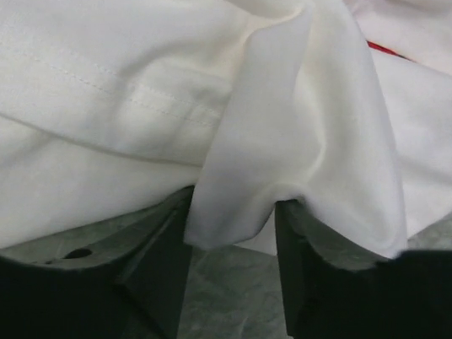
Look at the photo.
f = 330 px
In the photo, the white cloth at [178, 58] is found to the left of the gripper.
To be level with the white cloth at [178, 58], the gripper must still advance three centimetres.
